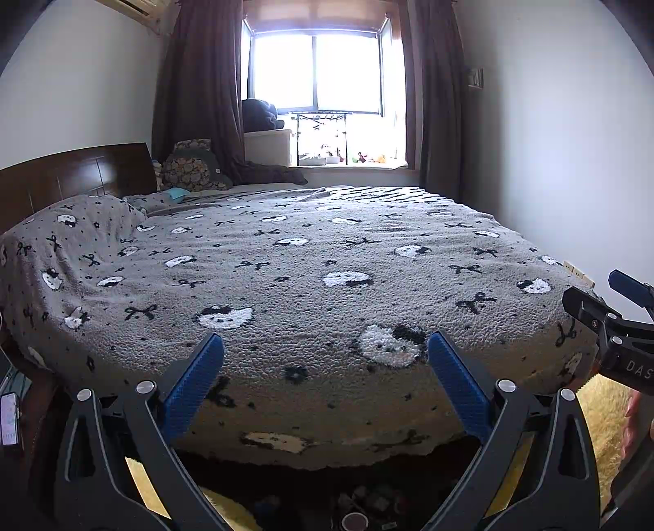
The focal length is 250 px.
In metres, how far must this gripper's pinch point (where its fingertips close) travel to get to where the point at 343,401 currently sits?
0.200

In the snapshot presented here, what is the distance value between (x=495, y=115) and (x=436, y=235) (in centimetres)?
158.2

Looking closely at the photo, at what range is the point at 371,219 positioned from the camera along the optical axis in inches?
33.33

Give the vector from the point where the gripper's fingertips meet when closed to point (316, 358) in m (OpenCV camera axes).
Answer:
(-0.014, 0.087, 0.173)

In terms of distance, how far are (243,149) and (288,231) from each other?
1.323m

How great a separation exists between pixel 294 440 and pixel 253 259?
436 mm

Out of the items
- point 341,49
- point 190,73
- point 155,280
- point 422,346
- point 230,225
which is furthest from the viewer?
point 341,49

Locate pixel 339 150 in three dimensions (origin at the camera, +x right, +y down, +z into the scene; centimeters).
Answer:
(10.9, -109.1, 227.6)

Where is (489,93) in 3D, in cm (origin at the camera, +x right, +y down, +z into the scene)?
(128.5, -134.5, 134.1)

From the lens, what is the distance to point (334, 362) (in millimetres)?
300

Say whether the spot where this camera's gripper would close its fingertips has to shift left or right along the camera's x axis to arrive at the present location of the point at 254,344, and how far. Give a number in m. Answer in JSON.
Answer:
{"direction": "left", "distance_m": 0.100}

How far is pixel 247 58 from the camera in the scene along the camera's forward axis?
188.2 cm

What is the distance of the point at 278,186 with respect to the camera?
1656 millimetres

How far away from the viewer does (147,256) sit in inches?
24.35

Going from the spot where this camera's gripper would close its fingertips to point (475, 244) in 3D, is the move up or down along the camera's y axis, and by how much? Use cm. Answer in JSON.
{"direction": "up", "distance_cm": 8.7}

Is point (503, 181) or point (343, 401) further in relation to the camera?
point (503, 181)

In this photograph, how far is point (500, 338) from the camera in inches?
11.87

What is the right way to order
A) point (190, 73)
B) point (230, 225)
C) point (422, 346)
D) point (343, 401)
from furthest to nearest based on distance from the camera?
1. point (190, 73)
2. point (230, 225)
3. point (422, 346)
4. point (343, 401)

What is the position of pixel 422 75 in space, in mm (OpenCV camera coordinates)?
(754, -1486, 1484)

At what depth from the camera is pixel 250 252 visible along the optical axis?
2.068 feet

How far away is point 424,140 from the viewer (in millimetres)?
1721

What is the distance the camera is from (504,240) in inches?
25.66

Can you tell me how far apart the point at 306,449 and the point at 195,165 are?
186.5 centimetres

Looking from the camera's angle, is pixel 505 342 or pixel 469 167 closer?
pixel 505 342

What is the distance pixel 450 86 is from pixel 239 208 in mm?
1814

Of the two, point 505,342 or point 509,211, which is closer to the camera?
point 505,342

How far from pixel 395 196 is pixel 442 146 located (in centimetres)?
84.5
